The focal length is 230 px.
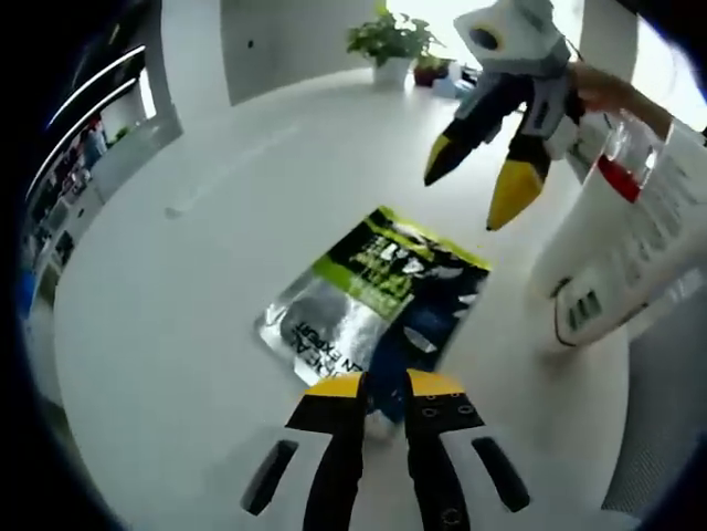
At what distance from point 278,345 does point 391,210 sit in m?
0.156

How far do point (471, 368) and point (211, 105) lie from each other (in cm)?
280.6

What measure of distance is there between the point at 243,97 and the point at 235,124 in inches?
87.16

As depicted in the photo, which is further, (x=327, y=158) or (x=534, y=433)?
(x=327, y=158)

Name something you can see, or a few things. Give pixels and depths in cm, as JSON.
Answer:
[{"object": "white round table", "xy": [188, 288], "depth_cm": 16.6}]

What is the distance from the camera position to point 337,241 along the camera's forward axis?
0.647 ft

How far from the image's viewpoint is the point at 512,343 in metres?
0.145

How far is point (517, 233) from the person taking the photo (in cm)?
21.1

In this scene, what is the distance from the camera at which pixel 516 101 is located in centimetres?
13.2

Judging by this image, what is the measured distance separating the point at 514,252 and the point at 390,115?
0.392 m

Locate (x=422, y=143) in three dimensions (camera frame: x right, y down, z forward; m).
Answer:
(0.074, -0.204, 0.325)

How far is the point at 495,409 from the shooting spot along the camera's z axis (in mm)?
118

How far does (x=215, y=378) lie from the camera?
0.125m

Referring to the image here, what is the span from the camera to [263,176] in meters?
0.266

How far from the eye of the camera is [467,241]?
201 millimetres

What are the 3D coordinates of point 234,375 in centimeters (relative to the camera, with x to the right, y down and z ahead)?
(-9.7, 7.0, 12.8)

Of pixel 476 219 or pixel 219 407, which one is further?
pixel 476 219

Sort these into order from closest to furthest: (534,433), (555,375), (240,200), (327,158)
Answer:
(534,433), (555,375), (240,200), (327,158)
